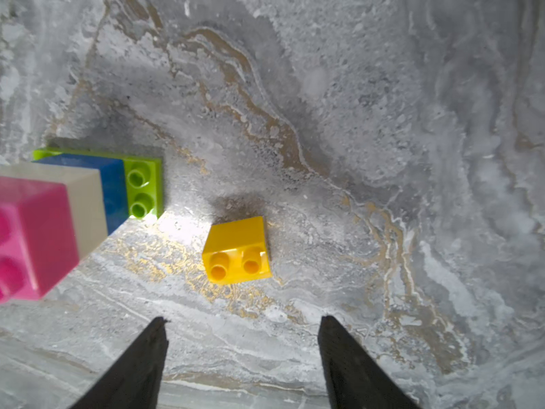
Query: How far should the end effector advance along its axis to be level with the loose yellow sloped brick? Tell me briefly.
Result: The loose yellow sloped brick is 2.7 centimeters ahead.
Query: Estimate how far the loose yellow sloped brick sits to the left or right of the gripper tips. Tell me briefly.
Result: It's 0.5 centimeters left.
Query: Find how much the loose yellow sloped brick is above or below the end effector axis, per the wrist camera. Tell me briefly.
Result: Offset is 1.8 centimeters up.
